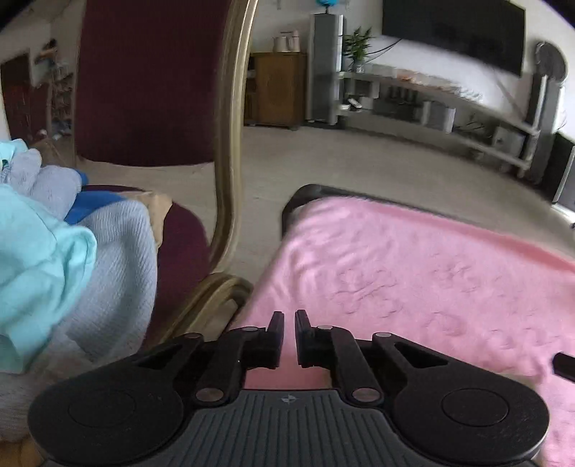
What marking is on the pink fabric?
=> Faded whitish patches
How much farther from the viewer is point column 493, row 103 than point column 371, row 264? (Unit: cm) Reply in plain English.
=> I'd say 110.2 centimetres.
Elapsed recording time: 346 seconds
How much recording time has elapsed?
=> The elapsed recording time is 346 seconds.
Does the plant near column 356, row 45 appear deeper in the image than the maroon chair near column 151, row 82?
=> Yes
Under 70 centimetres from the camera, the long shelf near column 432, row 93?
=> No
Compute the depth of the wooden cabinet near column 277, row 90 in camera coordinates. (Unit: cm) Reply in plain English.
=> It's 168.1 centimetres away.
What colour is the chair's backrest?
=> Dark maroon
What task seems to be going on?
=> Handling or folding laundry
